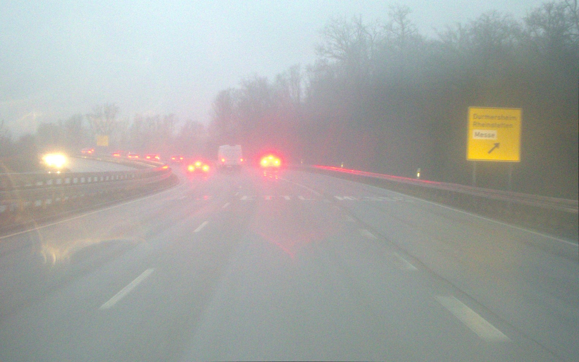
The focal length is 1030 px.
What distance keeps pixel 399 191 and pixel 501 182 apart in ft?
14.0

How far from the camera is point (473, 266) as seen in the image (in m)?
43.6

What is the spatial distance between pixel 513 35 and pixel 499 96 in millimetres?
2593

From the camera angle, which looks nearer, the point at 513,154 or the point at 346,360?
the point at 346,360

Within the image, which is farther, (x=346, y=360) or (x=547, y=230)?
(x=547, y=230)

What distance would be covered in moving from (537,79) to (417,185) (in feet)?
21.8

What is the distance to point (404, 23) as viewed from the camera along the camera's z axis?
4349 centimetres

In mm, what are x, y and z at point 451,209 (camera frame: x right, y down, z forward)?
(6932, 1352, 43764)

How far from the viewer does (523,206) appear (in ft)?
142

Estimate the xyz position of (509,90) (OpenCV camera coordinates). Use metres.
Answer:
(9.29, -3.64, 43.35)

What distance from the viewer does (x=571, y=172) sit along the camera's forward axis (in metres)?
42.9

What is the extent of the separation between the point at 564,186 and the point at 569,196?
0.53m

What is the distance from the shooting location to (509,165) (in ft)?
143

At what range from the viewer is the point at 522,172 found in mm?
43423

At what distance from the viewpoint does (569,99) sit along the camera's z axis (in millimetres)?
42872

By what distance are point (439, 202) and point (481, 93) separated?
4.87 meters

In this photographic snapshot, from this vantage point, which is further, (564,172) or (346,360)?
(564,172)

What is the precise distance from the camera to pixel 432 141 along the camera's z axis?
1731 inches

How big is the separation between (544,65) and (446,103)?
4.31 metres

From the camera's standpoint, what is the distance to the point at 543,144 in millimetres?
43183

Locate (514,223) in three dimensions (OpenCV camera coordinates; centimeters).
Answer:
(953, 192, 4335)
